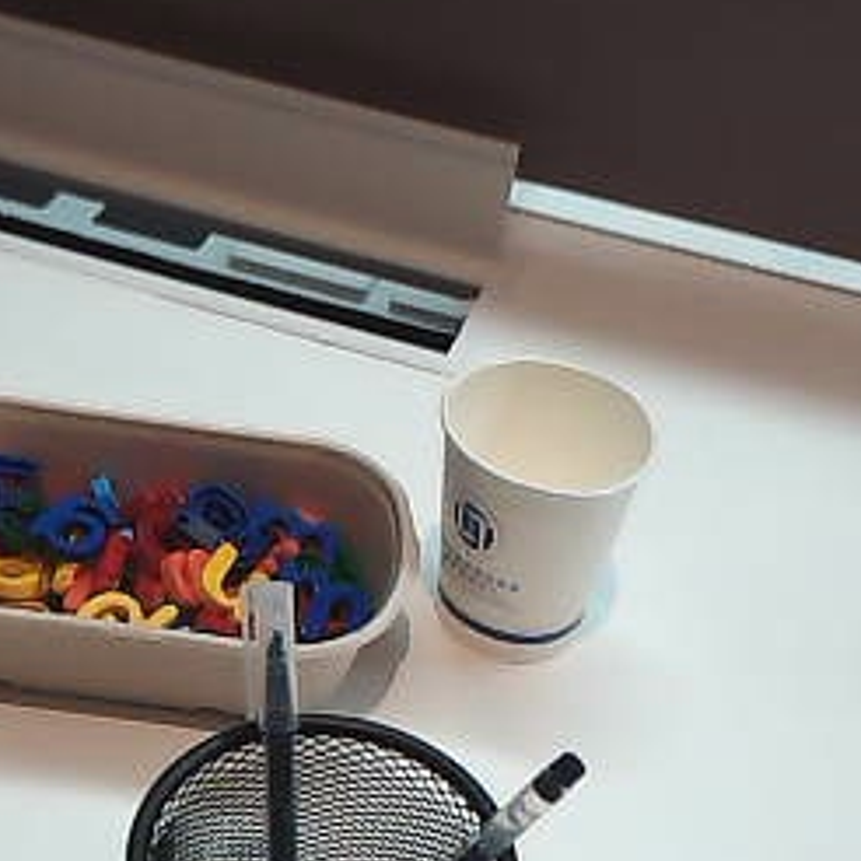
The paper cup at pixel 547,446 is at a depth of 0.552 m.
A gripper closing on the paper cup at pixel 547,446 needs an opening of about 0.060 m.
Along its longest axis, the paper cup at pixel 547,446 measures 0.099 m.
